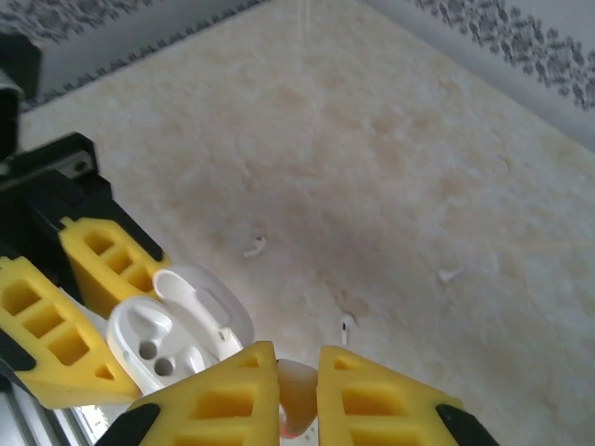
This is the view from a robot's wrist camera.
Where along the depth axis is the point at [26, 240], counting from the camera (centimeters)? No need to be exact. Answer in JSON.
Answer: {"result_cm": 15}
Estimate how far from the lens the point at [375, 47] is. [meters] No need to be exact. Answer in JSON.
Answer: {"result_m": 0.62}
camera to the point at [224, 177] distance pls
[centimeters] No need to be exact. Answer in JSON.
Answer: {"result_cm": 49}
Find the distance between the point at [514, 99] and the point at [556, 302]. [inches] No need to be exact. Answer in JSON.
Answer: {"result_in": 13}
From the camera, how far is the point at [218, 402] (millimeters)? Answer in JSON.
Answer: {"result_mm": 72}
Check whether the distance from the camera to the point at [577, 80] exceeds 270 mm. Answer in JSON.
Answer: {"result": true}
